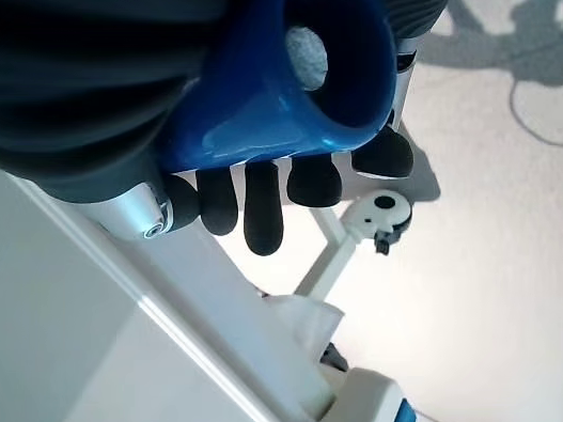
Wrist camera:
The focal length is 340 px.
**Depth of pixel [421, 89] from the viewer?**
0.505 m

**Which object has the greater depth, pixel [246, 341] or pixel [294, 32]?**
pixel [246, 341]

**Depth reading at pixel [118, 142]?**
0.063 m

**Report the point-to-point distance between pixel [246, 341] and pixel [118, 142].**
0.229 m

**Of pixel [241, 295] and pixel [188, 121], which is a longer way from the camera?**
pixel [241, 295]

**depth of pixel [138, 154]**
0.077 m

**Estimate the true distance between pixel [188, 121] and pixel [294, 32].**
0.028 m

